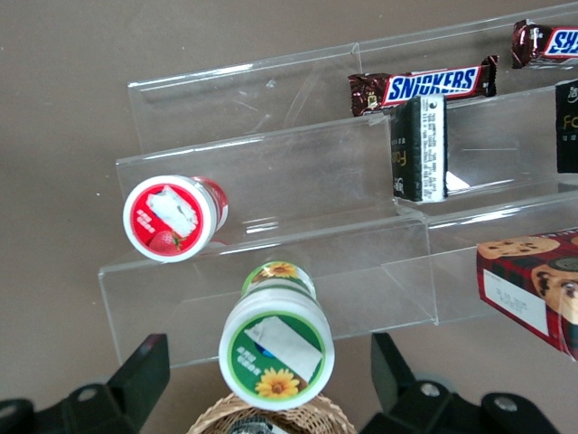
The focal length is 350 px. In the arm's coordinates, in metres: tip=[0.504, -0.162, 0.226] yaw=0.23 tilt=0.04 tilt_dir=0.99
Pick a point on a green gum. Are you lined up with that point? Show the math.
Green gum: pixel (275, 347)
Where the gripper would land: (271, 335)
Error right in the image: about 0.002 m
Error up in the image: about -0.007 m
Image right, in the arm's axes = (cos(yaw), sin(yaw)) = (cos(0.23), sin(0.23)) = (0.974, 0.228)
Image up, in the arm's axes = (-sin(yaw), cos(yaw)) = (-0.228, 0.974)
Move = error right * image right + error up * image up = 0.002 * (0.974, 0.228) + (-0.007) * (-0.228, 0.974) = (0.004, -0.006) m
Target = tip + move = (0.504, -0.162) + (0.004, -0.006) = (0.508, -0.168) m
Length of the move = sqrt(0.004^2 + (-0.006)^2) = 0.007 m
Lined up (within 0.02 m)? 0.007 < 0.02, so yes
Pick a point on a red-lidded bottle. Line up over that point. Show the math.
Red-lidded bottle: pixel (172, 218)
Where the gripper would land: (271, 335)
Error right in the image: about -0.062 m
Error up in the image: about 0.047 m
Image right, in the arm's axes = (cos(yaw), sin(yaw)) = (cos(0.23), sin(0.23)) = (0.974, 0.228)
Image up, in the arm's axes = (-sin(yaw), cos(yaw)) = (-0.228, 0.974)
Move = error right * image right + error up * image up = -0.062 * (0.974, 0.228) + 0.047 * (-0.228, 0.974) = (-0.071, 0.032) m
Target = tip + move = (0.504, -0.162) + (-0.071, 0.032) = (0.433, -0.130) m
Length of the move = sqrt((-0.071)^2 + 0.032^2) = 0.078 m
Lined up to begin with (within 0.02 m)? 0.078 >= 0.02, so no
